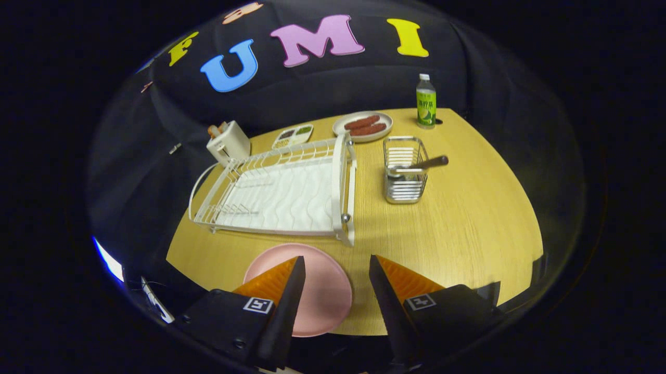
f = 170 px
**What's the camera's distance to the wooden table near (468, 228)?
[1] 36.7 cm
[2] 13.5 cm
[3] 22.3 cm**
[3]

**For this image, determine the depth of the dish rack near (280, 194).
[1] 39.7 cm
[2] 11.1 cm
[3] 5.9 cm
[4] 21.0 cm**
[1]

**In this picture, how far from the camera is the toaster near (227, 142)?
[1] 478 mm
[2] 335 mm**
[1]

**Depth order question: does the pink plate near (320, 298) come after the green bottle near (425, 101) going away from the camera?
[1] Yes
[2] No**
[2]

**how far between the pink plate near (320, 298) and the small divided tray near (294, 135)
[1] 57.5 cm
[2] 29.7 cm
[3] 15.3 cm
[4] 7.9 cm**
[1]

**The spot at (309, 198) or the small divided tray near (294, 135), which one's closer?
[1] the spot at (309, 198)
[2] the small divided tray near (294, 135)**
[1]

